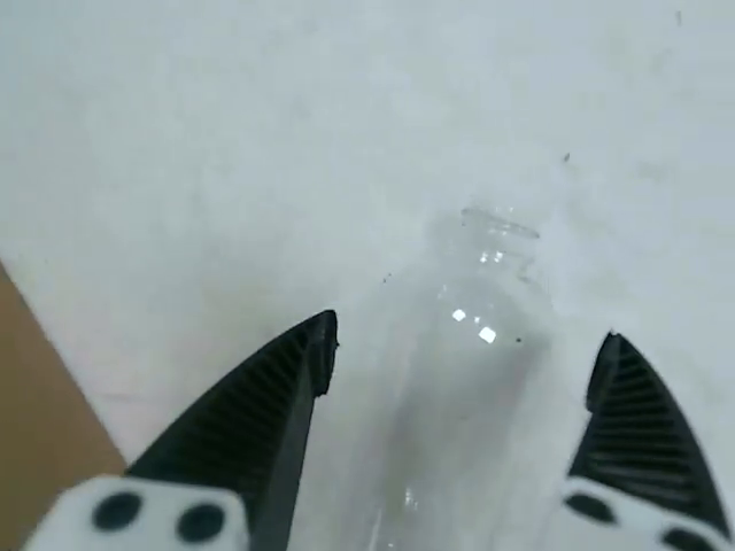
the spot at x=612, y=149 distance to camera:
0.143 m
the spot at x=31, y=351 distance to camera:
0.214 m
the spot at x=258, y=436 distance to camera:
0.095 m
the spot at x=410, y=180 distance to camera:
0.166 m
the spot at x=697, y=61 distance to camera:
0.136 m
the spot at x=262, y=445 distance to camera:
0.093 m
